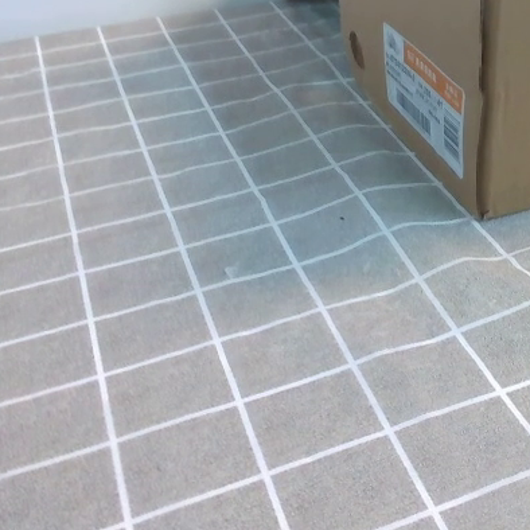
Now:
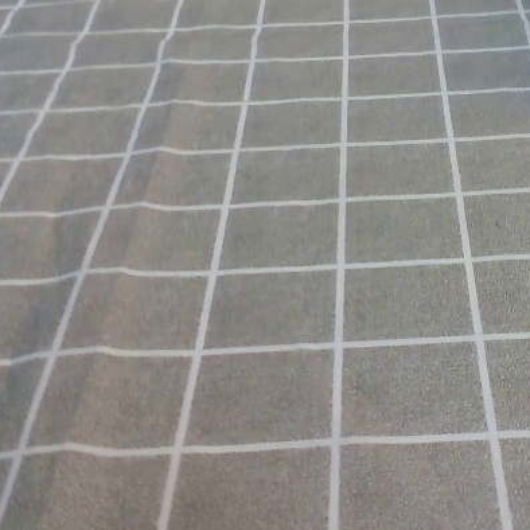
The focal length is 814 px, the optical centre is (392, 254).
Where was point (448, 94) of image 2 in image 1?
[95, 321]
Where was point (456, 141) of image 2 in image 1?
[107, 376]
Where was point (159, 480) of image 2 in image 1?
out of view
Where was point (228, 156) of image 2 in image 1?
out of view
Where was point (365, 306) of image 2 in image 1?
out of view
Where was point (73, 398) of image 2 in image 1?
out of view
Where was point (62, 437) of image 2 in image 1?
out of view
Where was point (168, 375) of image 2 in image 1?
out of view
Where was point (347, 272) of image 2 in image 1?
out of view
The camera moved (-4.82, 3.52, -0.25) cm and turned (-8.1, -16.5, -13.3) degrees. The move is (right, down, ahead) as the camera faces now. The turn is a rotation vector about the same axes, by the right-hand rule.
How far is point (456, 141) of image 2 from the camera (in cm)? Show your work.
Match in image 1: (107, 376)
Lens distortion: small
Without the rotation = (107, 376) rotated by (8.1, 16.5, 13.3) degrees = (346, 219)
Parallax in x = 346 - 456 = -110 px
Pixels from centre = 346 - 392 = -46 px
Depth = (focal length * move right - pixels from centre * move ahead) / parallax = (814 * (-4.82) - (-46) * (-0.25)) / (-110) = (-3923.48 - 11.5) / (-110) = -3934.98 / (-110) = 35.8 cm
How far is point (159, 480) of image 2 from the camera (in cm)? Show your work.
Match in image 1: out of view, so can't triangulate
Depth by eye ~ 24.7 cm
